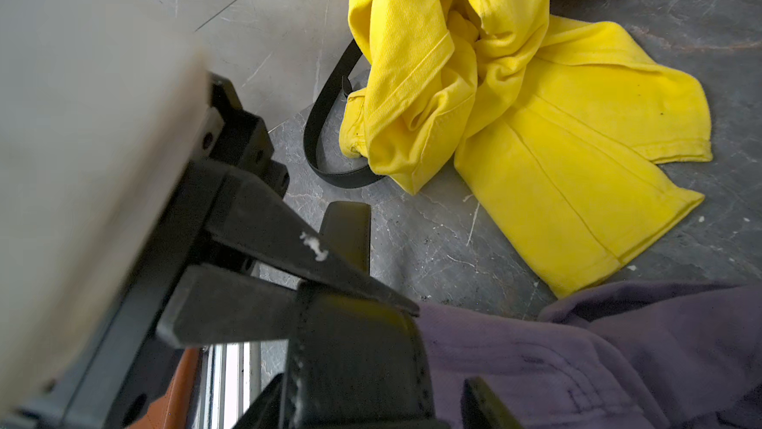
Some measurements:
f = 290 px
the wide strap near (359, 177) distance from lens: 16.2 inches.
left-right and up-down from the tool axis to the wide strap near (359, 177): 1.3 inches left, 1.7 inches down.
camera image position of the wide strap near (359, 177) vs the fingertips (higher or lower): Higher.
